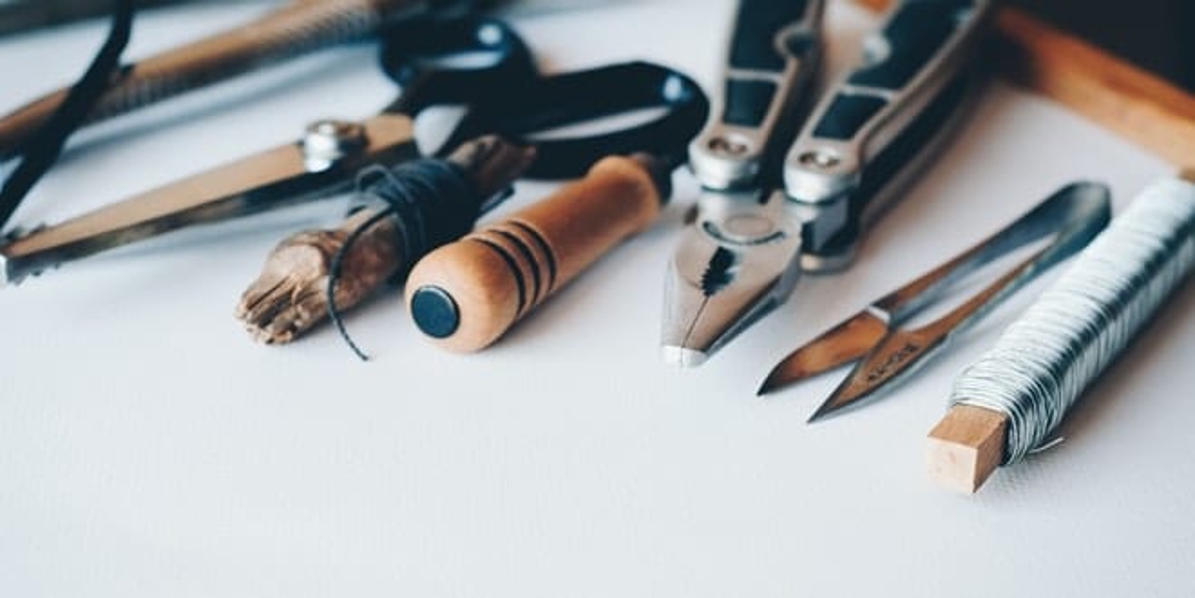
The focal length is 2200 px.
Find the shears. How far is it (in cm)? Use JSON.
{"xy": [900, 305], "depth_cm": 52.6}
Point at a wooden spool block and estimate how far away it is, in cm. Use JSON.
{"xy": [965, 448], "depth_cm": 46.4}
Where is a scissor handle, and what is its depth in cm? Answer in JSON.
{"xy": [591, 107], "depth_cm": 62.0}
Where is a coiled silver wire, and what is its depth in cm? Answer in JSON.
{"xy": [1083, 318], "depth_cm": 49.8}
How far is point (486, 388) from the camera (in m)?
0.51
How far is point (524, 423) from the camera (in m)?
0.50
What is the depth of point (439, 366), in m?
0.52
